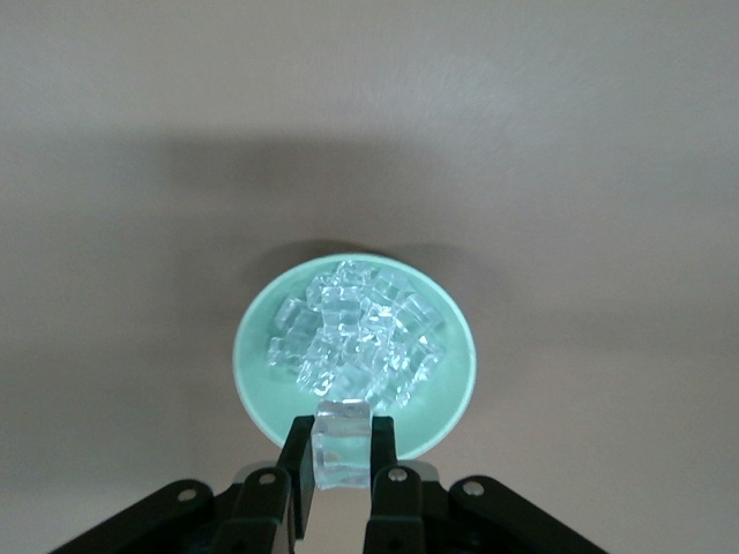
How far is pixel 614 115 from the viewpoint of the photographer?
253 millimetres

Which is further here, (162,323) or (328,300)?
(162,323)

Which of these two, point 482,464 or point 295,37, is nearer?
point 295,37

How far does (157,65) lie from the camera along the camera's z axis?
0.249 meters

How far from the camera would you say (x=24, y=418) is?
0.322 meters

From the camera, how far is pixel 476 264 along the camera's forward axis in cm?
28.1

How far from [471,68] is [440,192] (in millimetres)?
70

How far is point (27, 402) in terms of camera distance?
0.318m

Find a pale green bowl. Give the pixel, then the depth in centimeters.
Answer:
(267, 392), 27.2 centimeters

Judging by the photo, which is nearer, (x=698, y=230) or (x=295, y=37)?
(x=295, y=37)

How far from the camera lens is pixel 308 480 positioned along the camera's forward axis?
5.46 inches

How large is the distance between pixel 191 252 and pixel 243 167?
64mm

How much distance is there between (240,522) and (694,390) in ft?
1.082

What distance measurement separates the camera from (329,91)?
251 mm

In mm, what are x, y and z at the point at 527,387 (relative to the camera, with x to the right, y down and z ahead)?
(107, 75, 307)

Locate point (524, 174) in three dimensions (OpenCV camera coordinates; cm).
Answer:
(9.0, -6.2, 26.4)

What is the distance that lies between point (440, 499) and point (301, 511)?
4.2 cm

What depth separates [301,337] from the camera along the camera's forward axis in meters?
0.267
